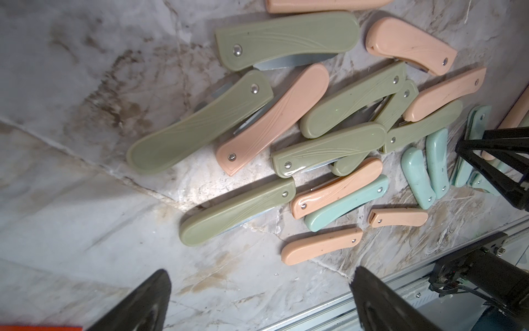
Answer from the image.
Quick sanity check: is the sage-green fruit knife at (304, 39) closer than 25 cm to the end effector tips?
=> Yes
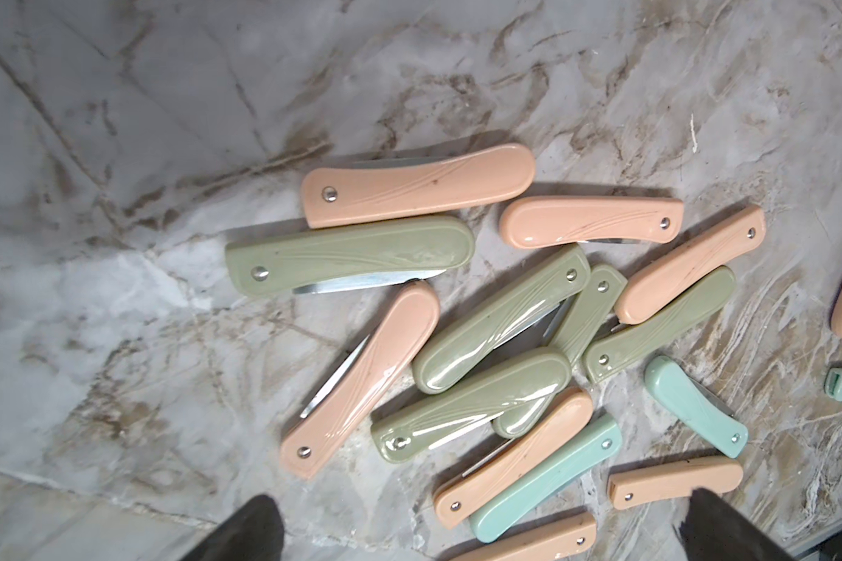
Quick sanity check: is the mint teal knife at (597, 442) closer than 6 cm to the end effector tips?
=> No
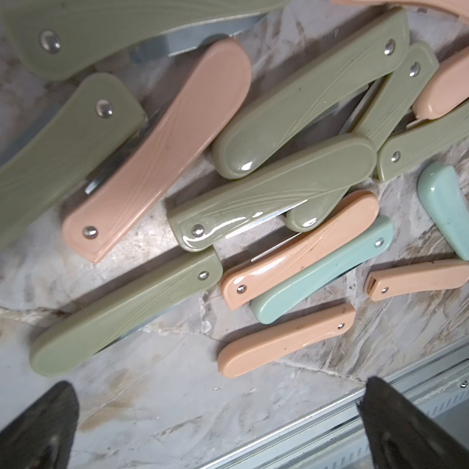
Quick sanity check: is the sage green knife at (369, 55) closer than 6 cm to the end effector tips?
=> No
